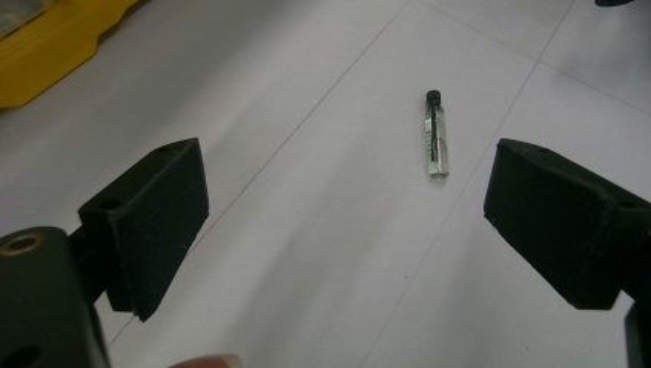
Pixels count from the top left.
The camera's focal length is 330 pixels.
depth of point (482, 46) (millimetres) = 210
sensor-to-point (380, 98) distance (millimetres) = 191
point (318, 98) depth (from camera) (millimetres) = 190
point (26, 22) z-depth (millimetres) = 172
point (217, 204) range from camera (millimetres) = 163
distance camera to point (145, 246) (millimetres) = 69
